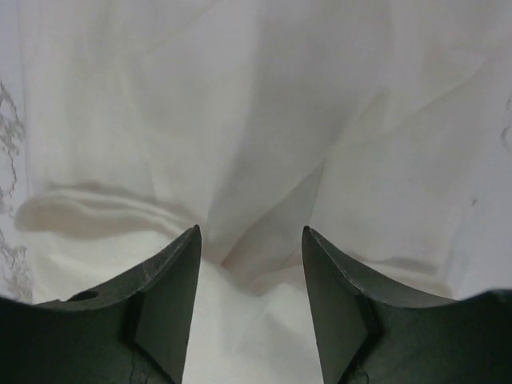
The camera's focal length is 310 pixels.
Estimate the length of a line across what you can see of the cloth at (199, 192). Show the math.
Real span ~ 27.0 cm
Edge pixels: (30, 192), (483, 192)
Span in the image = 483 - 30 = 453 px
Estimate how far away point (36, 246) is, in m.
0.198
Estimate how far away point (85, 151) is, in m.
0.180
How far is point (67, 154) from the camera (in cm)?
18.1
